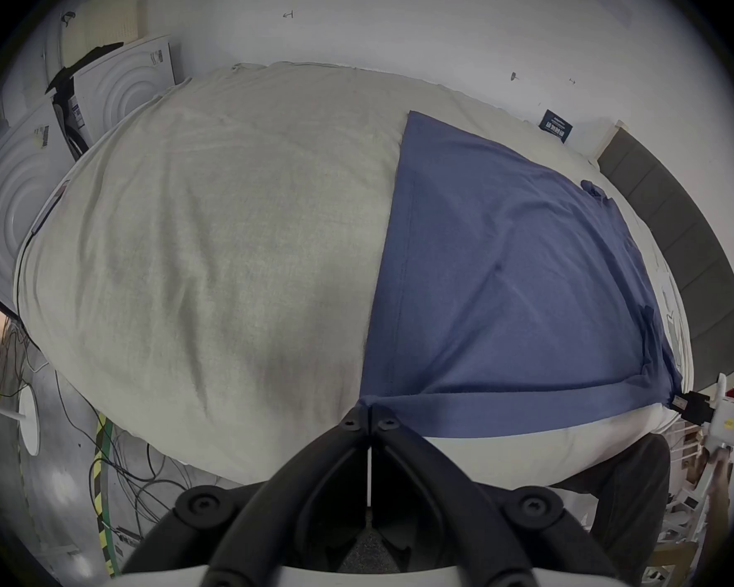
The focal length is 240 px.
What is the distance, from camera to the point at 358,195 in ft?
0.759

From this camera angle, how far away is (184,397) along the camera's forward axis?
13.4 cm

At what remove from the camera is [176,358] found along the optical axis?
0.468 ft

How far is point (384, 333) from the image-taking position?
177 mm

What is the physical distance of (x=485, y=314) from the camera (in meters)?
0.193

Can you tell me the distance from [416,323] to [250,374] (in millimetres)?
131

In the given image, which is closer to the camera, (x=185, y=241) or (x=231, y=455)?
(x=231, y=455)

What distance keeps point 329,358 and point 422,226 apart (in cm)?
15.1

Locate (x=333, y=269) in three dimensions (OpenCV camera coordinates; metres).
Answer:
(-0.027, -0.020, 0.192)

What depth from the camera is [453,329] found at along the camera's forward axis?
0.184 m

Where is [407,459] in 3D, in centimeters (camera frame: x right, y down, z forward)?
(1.3, 5.3, 6.2)

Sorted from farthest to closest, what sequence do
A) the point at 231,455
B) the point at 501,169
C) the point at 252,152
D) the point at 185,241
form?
the point at 501,169, the point at 252,152, the point at 185,241, the point at 231,455

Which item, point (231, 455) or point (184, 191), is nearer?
point (231, 455)

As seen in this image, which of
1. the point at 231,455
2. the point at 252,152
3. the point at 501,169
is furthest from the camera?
the point at 501,169

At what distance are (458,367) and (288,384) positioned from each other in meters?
0.129

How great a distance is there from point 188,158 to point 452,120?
1.636 feet

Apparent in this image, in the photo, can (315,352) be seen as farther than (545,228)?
No

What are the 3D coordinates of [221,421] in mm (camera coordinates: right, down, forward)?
(-108, 94, 137)

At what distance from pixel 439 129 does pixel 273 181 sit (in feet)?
1.034

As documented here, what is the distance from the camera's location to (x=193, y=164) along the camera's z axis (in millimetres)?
239

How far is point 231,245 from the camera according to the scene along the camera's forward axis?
18.9 centimetres

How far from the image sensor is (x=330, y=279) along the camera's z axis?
18.8 cm

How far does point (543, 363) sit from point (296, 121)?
45.9 centimetres
